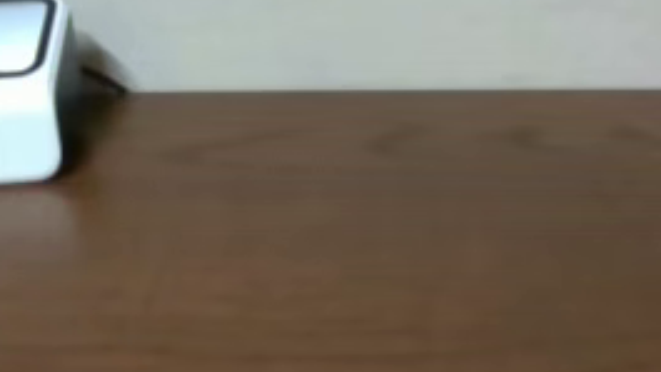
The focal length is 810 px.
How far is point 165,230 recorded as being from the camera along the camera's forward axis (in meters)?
0.449

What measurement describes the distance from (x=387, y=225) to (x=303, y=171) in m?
0.079

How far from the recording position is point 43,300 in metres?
0.398

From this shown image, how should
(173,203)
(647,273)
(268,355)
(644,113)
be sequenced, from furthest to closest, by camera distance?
(644,113) > (173,203) > (647,273) > (268,355)

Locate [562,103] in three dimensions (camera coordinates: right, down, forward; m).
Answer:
(0.166, -0.059, 0.581)

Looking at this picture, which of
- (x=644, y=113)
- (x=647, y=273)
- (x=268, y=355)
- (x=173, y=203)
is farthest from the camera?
(x=644, y=113)

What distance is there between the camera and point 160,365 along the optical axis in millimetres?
353

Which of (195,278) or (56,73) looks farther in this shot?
(56,73)

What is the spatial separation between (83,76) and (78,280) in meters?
0.248

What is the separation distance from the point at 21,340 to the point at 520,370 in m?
0.226

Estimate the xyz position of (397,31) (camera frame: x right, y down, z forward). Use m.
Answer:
(0.048, -0.110, 0.582)

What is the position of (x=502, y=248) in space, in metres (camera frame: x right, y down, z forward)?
(0.091, 0.033, 0.424)

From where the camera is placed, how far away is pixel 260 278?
1.333ft

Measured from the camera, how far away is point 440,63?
594 millimetres

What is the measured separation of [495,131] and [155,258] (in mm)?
246

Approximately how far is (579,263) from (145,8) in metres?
0.353

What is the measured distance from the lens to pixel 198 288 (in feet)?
1.317

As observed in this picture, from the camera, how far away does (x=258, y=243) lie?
1.430ft

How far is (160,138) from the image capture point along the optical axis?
1.802 feet

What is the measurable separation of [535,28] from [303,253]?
26.4cm

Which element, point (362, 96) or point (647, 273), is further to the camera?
point (362, 96)

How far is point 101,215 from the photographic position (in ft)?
1.523
